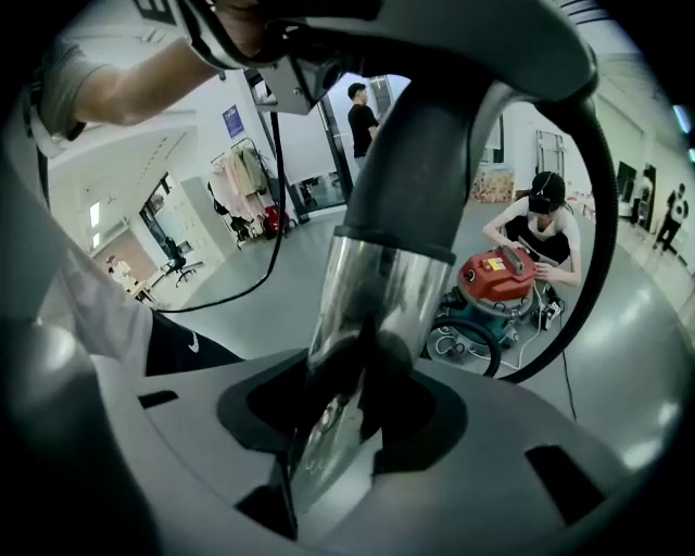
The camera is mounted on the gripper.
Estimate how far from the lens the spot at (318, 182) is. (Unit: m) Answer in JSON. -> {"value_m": 2.54}
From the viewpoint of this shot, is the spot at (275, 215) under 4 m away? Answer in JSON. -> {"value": true}
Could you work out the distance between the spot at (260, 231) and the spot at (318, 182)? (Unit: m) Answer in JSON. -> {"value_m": 1.26}
